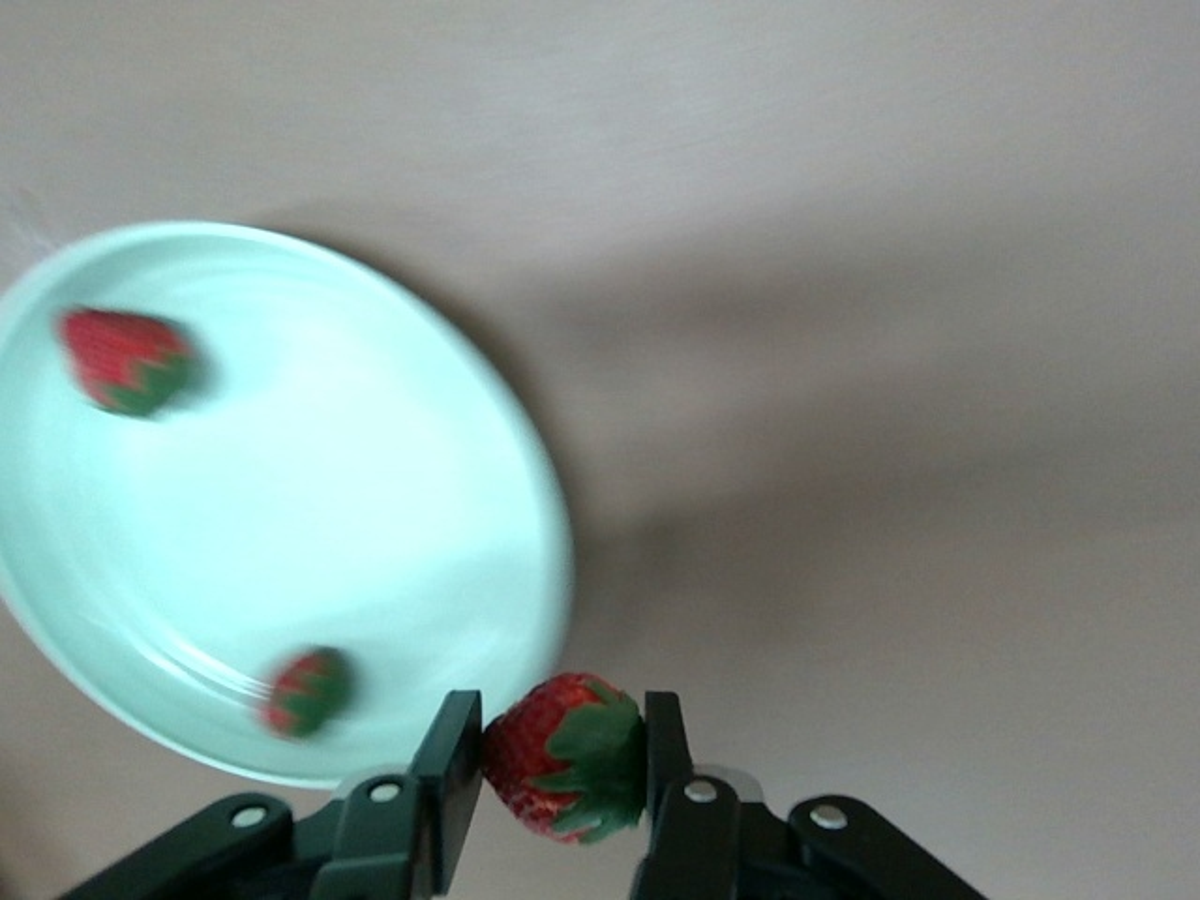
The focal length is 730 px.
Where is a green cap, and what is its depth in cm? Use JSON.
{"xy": [561, 754], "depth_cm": 14.2}
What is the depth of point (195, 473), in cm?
25.3
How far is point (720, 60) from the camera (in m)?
0.197
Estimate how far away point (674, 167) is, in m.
0.208
